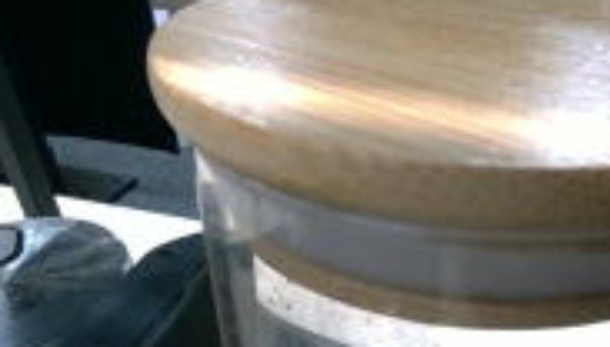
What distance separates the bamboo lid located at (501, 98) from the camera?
5.0 cm
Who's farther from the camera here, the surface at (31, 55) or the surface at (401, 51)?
the surface at (31, 55)
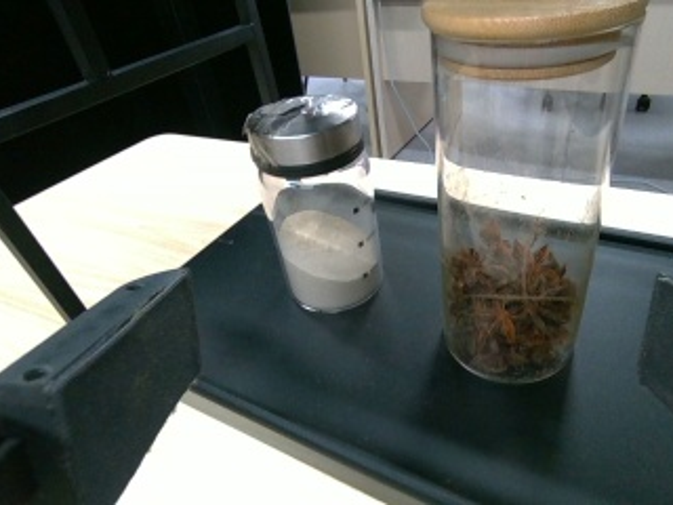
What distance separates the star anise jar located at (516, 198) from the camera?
15.2 cm
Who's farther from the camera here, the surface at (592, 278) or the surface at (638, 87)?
the surface at (638, 87)
